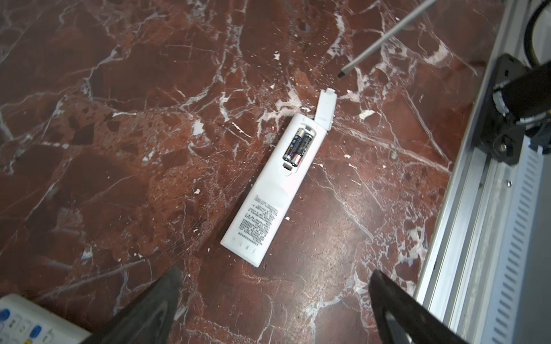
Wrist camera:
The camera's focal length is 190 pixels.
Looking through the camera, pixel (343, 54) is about 31 cm away.
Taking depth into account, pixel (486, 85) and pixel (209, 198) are 49 cm apart.
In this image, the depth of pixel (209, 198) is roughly 23 cm.
